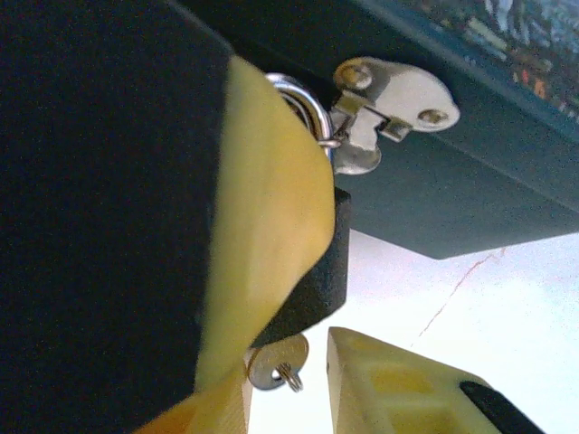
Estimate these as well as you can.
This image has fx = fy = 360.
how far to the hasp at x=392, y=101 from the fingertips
64 millimeters in a straight line.
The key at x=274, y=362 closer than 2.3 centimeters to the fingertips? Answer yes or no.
yes
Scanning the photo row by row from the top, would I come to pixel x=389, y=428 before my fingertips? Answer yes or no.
No.
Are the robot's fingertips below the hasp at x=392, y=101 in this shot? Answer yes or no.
Yes.
